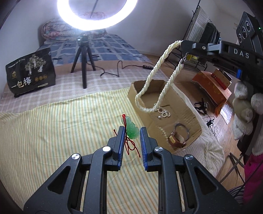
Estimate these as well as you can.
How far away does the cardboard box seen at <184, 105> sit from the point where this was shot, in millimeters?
349
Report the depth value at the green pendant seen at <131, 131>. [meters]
0.125
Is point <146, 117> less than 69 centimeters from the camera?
yes
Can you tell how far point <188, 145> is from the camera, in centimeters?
23.2
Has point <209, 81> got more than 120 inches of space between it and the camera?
no
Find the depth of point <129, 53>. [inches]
30.3
